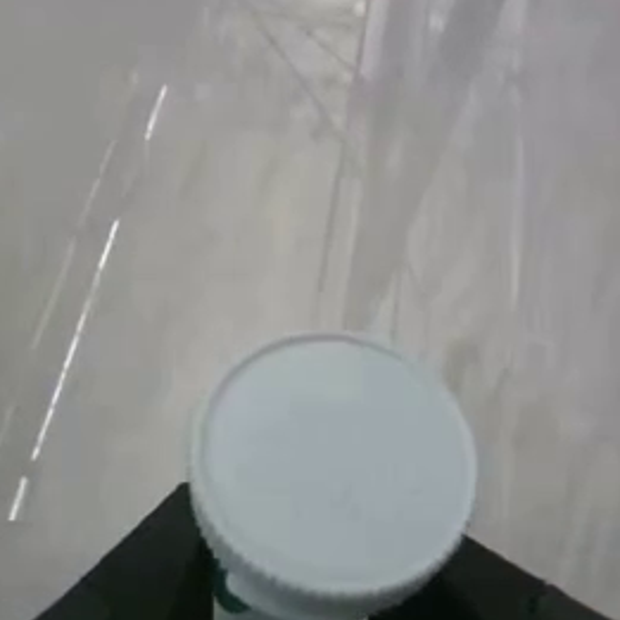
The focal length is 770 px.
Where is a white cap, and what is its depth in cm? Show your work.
Pixel: (333, 476)
Edge pixels: (267, 345), (396, 602)
Span in the image = sqrt((396 - 267)^2 + (602 - 345)^2) = 288 px
Actual span ≈ 3.0 cm
Depth = focal length * actual span / span in the image = 770 * 3.0 / 288 = 8.0 cm
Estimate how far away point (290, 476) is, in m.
0.076
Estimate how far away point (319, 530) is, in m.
0.073
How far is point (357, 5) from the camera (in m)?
0.207
